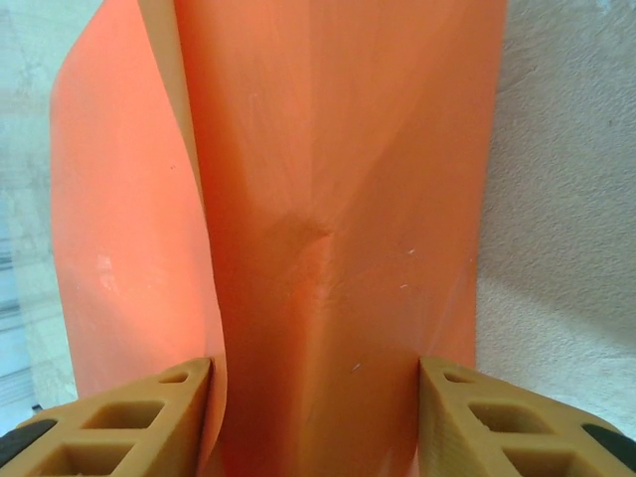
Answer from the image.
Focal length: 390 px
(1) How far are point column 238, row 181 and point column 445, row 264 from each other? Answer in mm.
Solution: Approximately 52 mm.
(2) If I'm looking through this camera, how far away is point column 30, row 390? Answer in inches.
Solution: 24.6 in, roughly.
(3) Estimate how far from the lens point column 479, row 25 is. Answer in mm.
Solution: Approximately 84 mm.
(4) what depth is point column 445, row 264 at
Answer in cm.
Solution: That's 9.3 cm.
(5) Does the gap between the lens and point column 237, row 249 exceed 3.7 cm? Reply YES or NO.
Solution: YES
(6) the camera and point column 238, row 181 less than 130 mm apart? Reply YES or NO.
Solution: YES
